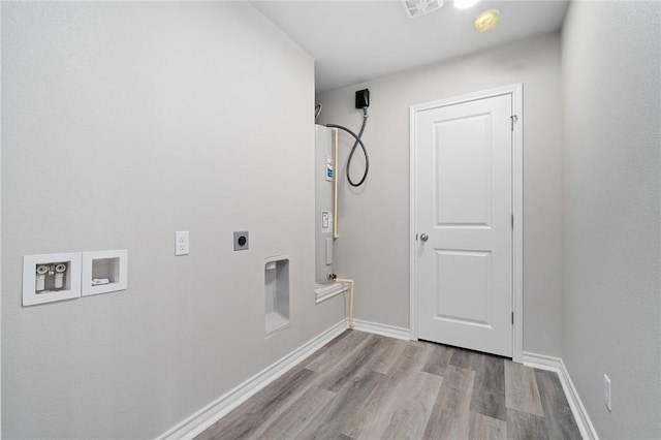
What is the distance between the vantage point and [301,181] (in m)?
2.31

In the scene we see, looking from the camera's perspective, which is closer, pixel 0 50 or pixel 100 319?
pixel 0 50

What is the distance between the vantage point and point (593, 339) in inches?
55.3

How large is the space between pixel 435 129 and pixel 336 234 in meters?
1.39

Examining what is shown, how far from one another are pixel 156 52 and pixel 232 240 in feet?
3.34

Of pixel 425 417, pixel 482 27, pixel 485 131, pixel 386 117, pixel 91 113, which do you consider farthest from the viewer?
pixel 386 117

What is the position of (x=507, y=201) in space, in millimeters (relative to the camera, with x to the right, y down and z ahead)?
(1399, -143, 2252)

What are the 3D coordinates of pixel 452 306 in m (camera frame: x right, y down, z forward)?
(1.06, 0.75, 2.46)

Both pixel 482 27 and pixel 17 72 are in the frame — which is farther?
pixel 482 27

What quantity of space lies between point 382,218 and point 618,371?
190 centimetres

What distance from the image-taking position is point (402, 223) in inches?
106

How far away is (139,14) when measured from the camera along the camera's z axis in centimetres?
129

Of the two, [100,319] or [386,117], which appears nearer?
[100,319]

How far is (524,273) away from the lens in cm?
220

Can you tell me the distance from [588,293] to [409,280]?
1.34m

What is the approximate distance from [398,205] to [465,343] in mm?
1323

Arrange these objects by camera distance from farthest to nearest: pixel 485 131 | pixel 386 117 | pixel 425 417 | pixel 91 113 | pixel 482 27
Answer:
pixel 386 117, pixel 485 131, pixel 482 27, pixel 425 417, pixel 91 113

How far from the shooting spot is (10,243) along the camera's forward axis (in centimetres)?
94

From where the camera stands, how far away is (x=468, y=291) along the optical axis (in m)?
2.40

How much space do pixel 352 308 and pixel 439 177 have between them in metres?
1.53

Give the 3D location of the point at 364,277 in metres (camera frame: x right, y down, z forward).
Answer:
(0.34, 0.58, 2.90)

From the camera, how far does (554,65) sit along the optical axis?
2.12 meters

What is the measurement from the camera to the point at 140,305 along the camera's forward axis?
50.7 inches
